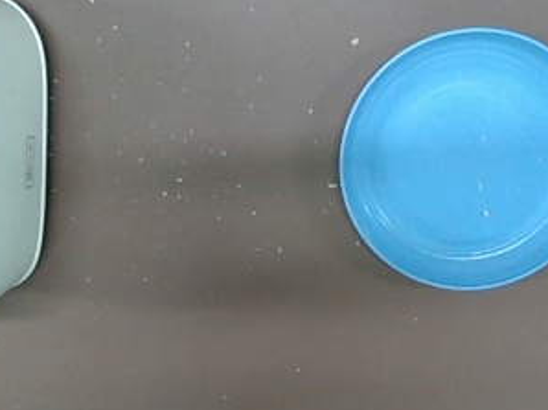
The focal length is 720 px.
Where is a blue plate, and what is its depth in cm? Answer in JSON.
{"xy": [473, 142], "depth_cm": 54.4}
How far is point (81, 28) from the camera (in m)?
0.53
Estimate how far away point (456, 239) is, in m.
0.56
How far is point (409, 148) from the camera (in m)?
0.55
